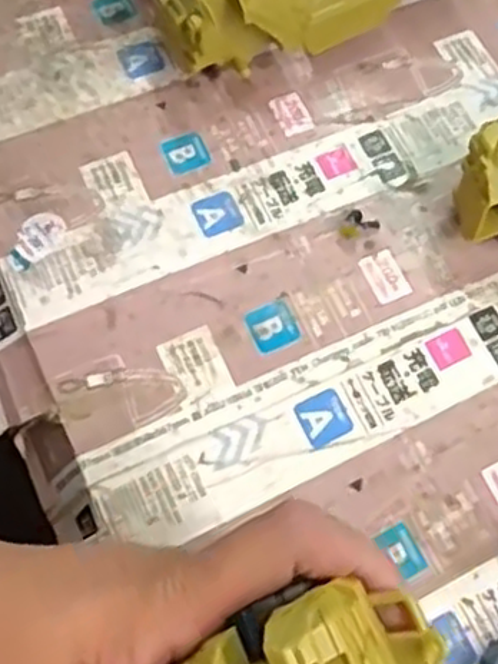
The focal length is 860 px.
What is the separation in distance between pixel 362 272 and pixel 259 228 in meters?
0.05

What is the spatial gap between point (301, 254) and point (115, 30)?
6.18 inches

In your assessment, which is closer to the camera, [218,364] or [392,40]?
[218,364]

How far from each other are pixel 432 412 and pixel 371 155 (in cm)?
12.7

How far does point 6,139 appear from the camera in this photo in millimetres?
406

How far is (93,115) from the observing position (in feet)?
1.35

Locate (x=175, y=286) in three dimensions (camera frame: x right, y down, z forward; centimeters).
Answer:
(-3.2, -2.0, 37.7)

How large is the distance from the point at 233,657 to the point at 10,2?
342 mm

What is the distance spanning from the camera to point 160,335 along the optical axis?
37.1 cm

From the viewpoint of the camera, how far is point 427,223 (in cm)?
39.2

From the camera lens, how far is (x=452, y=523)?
348 millimetres

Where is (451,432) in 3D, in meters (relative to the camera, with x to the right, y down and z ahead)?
(0.084, 0.041, 0.360)

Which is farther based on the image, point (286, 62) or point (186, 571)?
point (286, 62)

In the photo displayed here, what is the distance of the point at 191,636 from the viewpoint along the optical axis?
0.841 ft

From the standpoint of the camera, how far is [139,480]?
13.69 inches

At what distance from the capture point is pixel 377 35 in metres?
0.43

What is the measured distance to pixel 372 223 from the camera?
388mm

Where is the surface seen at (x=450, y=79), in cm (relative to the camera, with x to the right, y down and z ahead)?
(10.2, -12.8, 42.3)

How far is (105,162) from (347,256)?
121 mm

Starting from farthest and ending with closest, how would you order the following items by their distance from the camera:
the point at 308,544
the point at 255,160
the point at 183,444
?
the point at 255,160
the point at 183,444
the point at 308,544

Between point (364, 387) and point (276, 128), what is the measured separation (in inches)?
5.27

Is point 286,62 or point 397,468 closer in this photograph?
point 397,468

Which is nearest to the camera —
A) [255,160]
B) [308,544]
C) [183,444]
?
[308,544]
